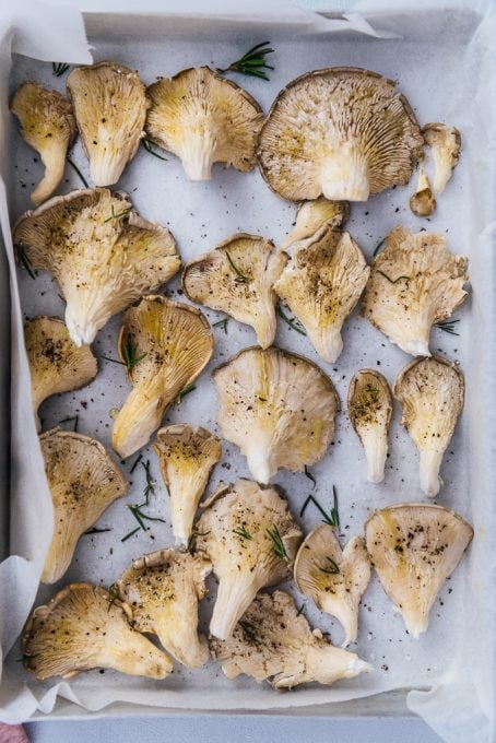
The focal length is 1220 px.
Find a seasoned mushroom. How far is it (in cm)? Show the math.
Location: (97, 254)
Edge pixels: (23, 214), (156, 286)
Size in the image = √((156 - 23)² + (286 - 214)²) = 151 px
True size ≈ 7.8 cm
Distance from the camera = focal length · true size / size in the image = 1220 · 7.8 / 151 = 63.0 cm
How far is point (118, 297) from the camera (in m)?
0.630
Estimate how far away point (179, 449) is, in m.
0.630
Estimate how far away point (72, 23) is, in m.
0.608
